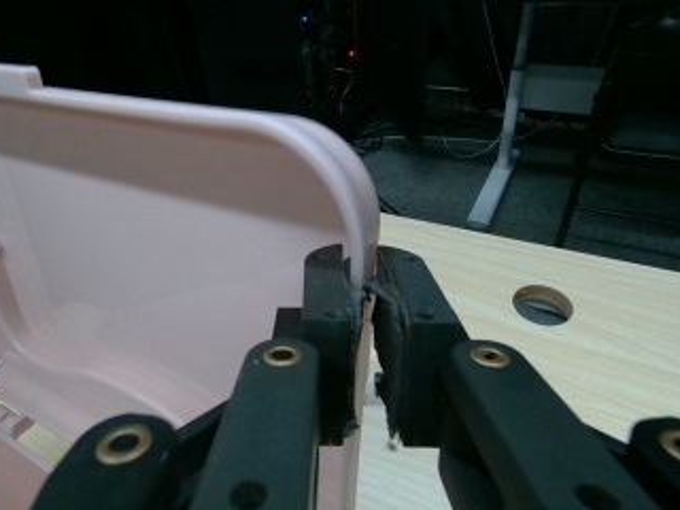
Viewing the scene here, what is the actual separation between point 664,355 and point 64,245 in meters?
0.419

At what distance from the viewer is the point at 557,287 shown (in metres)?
0.432

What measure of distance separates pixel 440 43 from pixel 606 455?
2.129 metres

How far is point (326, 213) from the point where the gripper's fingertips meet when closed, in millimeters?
18

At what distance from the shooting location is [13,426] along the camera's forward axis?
8.50 inches

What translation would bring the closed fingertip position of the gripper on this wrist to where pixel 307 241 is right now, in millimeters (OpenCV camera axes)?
(-13, -10, 13)

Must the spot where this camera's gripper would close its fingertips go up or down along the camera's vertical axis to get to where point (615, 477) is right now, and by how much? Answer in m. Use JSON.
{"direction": "down", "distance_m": 0.017}

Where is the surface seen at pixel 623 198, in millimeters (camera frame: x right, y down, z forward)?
(937, -187, 1561)

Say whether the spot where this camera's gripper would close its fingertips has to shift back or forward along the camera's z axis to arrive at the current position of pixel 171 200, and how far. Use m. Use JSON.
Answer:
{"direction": "forward", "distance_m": 0.044}

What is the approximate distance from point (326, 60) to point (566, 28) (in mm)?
825

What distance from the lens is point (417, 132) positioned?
1.622 m

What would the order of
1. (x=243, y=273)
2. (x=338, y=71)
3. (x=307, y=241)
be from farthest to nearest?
(x=338, y=71) > (x=243, y=273) > (x=307, y=241)

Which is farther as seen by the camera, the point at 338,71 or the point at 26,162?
the point at 338,71

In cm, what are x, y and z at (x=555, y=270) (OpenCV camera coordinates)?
(20.5, 1.5, 44.9)

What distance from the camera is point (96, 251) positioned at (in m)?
0.186

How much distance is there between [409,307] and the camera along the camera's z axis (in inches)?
3.15

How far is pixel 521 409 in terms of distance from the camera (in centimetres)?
6.0

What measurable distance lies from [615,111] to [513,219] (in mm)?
498

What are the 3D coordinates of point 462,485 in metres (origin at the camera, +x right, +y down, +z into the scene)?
(0.018, 0.035, 0.070)

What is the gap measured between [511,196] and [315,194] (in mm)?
1634

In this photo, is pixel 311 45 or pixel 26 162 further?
pixel 311 45

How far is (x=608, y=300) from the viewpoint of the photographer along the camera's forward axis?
41.7 cm

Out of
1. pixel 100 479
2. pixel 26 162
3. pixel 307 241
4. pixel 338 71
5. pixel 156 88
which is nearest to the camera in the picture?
pixel 100 479

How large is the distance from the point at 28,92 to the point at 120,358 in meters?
0.125

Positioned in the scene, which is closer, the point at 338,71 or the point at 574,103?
the point at 574,103

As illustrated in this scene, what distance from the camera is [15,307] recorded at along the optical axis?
0.726ft

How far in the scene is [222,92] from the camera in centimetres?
153.6
